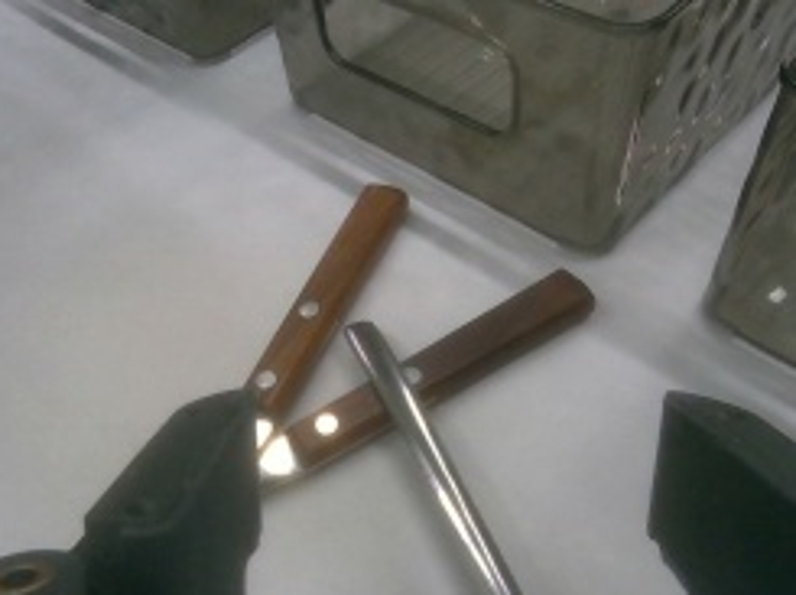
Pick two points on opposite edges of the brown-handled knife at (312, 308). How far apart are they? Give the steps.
Real span ~ 1.6 cm
Edges: (296, 298), (340, 324)
Apparent span = sqrt((340 - 296)**2 + (324 - 298)**2) = 51 px
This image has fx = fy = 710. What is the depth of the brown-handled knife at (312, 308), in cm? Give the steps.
Distance = focal length * real span / apparent span = 710 * 1.6 / 51 = 22.3 cm
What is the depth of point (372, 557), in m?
0.177
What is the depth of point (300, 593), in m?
0.174
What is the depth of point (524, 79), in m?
0.192
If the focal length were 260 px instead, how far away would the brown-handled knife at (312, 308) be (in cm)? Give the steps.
Distance = focal length * real span / apparent span = 260 * 1.6 / 51 = 8.2 cm
